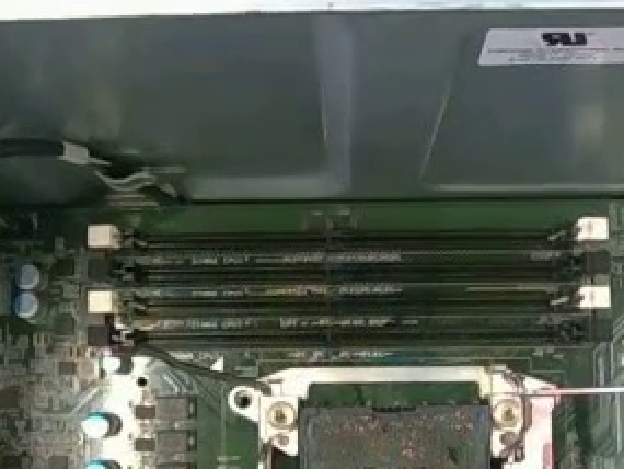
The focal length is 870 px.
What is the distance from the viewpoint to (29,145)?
0.23 m

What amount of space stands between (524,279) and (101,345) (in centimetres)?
13.1

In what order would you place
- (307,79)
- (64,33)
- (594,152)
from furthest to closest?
(594,152) → (307,79) → (64,33)

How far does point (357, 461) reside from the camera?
26.2cm

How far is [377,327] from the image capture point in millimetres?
272

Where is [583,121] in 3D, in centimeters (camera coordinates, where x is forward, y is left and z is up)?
(21.7, -6.7, 2.7)

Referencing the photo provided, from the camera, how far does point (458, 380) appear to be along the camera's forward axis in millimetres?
267

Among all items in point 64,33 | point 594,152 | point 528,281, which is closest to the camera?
point 64,33

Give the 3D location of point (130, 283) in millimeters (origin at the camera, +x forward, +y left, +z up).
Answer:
(269, 56, -16)

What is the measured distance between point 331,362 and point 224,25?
0.438ft

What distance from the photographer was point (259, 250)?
27.9 centimetres

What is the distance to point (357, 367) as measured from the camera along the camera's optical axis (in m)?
0.27

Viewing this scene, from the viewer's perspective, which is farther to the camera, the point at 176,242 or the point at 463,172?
the point at 176,242

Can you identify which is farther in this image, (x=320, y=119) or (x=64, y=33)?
(x=320, y=119)

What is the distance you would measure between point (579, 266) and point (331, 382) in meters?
0.08

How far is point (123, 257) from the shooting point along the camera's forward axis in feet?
0.89

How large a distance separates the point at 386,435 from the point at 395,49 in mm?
132

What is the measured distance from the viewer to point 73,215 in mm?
285

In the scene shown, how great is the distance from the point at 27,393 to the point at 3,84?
117 mm

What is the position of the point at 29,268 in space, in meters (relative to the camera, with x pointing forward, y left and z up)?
(0.274, 0.088, -0.011)

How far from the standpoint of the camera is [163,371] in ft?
0.90
